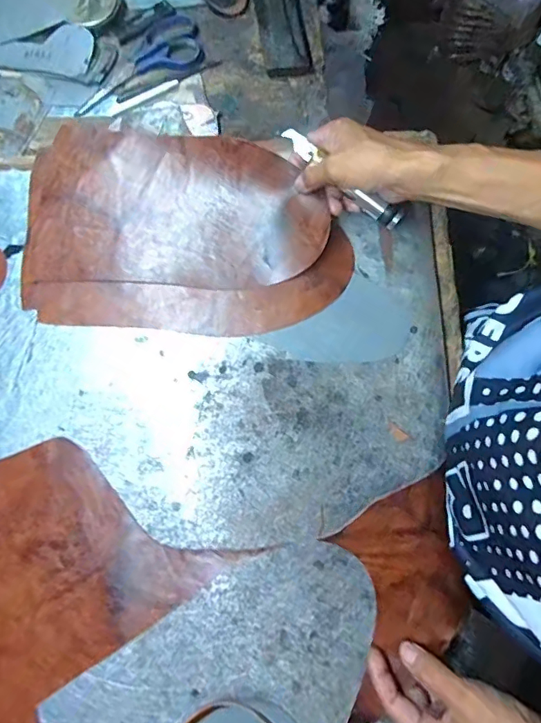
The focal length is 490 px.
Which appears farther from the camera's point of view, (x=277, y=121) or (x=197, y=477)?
(x=277, y=121)

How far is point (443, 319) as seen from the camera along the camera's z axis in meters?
0.496

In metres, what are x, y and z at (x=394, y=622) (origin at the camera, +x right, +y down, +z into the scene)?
(0.105, 0.214, 0.439)

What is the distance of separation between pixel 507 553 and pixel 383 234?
1.003ft

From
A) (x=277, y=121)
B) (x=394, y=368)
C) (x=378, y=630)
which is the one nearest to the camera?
(x=378, y=630)

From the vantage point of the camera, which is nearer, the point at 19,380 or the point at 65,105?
the point at 19,380

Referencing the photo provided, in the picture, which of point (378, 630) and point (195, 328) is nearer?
point (378, 630)

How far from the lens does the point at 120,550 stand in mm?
486

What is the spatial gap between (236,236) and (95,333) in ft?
0.576

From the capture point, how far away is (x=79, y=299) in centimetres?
51.5

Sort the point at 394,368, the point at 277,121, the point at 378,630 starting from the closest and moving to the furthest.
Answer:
the point at 378,630
the point at 394,368
the point at 277,121

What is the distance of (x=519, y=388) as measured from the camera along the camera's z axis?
1.162ft

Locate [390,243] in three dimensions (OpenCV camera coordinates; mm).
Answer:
(126, -125, 498)

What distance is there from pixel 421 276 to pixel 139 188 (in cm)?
31.5

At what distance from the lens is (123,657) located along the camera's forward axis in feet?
1.566

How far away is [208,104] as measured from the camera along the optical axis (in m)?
0.556

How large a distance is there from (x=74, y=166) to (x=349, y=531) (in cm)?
45.9

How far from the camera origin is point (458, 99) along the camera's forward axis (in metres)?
1.576

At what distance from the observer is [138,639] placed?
1.575 ft

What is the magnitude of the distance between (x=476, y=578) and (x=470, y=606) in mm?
70

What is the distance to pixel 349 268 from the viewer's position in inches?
19.66

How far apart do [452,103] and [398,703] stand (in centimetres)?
173.6

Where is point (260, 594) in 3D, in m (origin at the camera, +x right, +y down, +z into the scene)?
(-0.008, 0.206, 0.478)
